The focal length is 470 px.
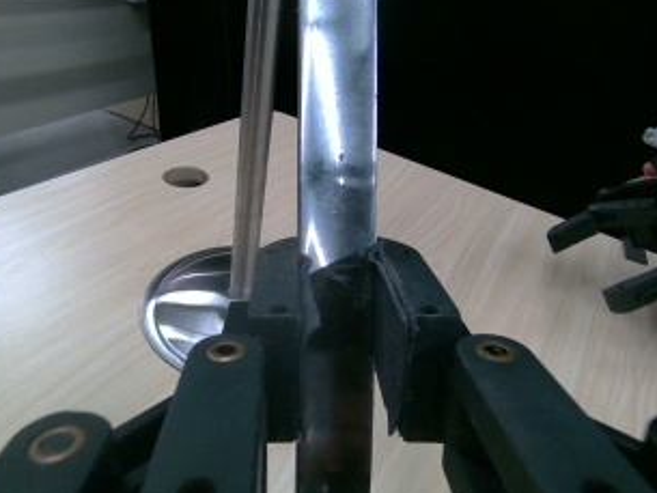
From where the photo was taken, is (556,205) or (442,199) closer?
(442,199)

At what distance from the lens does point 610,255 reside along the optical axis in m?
0.509

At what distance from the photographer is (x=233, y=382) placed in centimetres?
6.4

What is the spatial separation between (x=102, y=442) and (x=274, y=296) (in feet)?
0.120

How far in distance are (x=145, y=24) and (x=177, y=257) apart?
5.139 feet

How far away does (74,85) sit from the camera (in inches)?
58.07

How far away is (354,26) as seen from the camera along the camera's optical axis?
98 mm

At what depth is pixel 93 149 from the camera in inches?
73.28

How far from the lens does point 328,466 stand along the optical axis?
3.73 inches

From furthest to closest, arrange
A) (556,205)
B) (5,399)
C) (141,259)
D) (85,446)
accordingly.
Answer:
(556,205), (141,259), (5,399), (85,446)

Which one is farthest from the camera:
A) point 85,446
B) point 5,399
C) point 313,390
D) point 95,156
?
point 95,156

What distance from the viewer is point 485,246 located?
47.8cm

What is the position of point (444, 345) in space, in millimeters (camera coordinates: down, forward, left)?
(16, 79, -19)

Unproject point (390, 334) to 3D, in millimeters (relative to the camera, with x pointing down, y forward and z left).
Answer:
(16, 86, -11)

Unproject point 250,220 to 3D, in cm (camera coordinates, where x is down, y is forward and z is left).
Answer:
(-1.6, 29.2, 4.9)

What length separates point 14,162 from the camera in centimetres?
166.9

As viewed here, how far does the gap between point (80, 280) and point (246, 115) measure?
19.7 cm

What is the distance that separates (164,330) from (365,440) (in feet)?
0.820

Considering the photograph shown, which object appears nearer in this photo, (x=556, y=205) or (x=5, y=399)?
(x=5, y=399)

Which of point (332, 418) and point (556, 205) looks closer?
point (332, 418)

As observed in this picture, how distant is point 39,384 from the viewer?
0.267m

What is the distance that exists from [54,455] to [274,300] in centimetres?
4.0

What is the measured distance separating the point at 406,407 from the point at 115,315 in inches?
11.50
